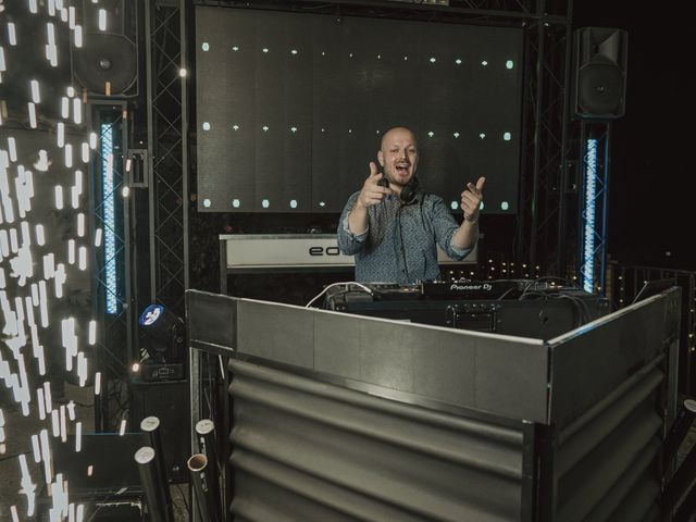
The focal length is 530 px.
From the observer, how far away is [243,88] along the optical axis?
4195mm

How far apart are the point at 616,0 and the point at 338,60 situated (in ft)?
11.5

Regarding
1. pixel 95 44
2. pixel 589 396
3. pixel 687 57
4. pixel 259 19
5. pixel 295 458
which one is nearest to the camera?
pixel 589 396

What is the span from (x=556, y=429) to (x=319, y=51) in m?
4.07

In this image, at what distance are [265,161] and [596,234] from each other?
2.77 metres

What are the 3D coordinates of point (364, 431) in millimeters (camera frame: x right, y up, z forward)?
(27, -270, 843)

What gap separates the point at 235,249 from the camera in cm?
418

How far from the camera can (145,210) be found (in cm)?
488

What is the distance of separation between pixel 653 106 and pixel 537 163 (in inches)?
119

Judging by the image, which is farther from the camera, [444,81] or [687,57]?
[687,57]

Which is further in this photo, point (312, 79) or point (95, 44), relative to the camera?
point (312, 79)

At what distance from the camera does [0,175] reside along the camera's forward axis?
443 cm

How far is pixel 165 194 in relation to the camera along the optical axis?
16.1 feet

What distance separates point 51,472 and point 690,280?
466 centimetres

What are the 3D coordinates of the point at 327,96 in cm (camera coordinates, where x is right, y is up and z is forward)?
(-16, 134, 432)

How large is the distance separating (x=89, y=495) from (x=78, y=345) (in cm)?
286

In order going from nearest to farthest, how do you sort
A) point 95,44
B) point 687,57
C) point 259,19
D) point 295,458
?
point 295,458 < point 95,44 < point 259,19 < point 687,57

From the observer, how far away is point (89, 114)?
3.57 meters

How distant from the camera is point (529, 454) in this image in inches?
27.0

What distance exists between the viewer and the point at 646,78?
20.2 ft

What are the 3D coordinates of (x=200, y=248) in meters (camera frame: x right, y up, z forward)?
(-1.42, 0.12, 5.12)

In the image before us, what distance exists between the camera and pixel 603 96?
4.10 meters

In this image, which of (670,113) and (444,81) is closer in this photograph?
(444,81)
